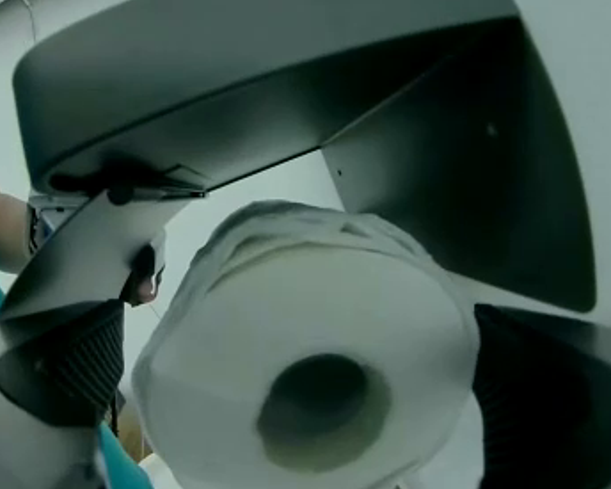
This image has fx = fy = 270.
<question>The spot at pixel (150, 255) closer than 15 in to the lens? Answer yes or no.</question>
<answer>Yes</answer>
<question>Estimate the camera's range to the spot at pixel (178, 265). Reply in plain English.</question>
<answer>43.5 in from the camera.</answer>
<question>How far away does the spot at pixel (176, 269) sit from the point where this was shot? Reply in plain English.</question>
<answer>It's 43.6 in away.</answer>
